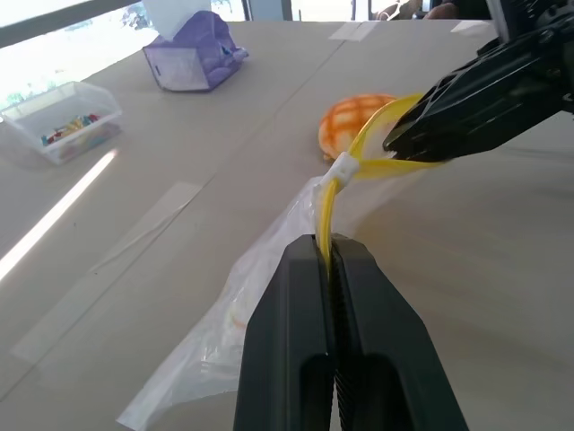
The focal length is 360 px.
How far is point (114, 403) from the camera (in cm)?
18.5
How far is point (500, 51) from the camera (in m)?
0.130
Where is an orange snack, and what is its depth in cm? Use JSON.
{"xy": [347, 116], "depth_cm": 30.2}
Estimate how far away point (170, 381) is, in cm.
18.7
